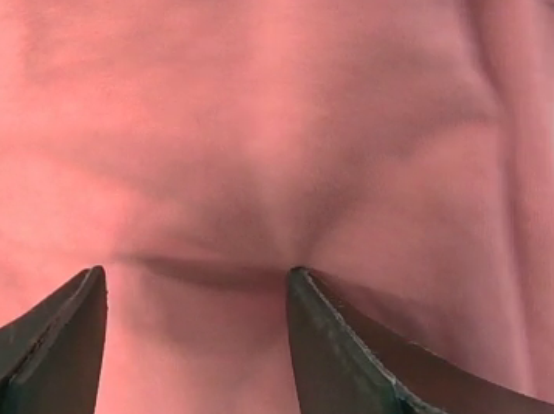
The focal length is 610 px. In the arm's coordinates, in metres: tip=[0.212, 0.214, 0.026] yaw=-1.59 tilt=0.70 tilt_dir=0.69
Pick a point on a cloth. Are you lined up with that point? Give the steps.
Cloth: at (200, 62)
Going straight down, the gripper lands at: (206, 275)
Error right in the picture ≈ 0.002 m
Error up in the picture ≈ 0.053 m
Picture right, in the arm's axes = (cos(yaw), sin(yaw)) = (cos(-1.59), sin(-1.59)) = (-0.019, -1.000)
Picture up, in the arm's axes = (-sin(yaw), cos(yaw)) = (1.000, -0.019)
Move = error right × picture right + error up × picture up = 0.002 × (-0.019, -1.000) + 0.053 × (1.000, -0.019) = (0.053, -0.003) m
New position = tip + move = (0.212, 0.214) + (0.053, -0.003) = (0.265, 0.211) m
Distance to move = √(0.053² + (-0.003)²) = 0.053 m
Lined up (within 0.02 m)? 0.053 ≥ 0.02, so no
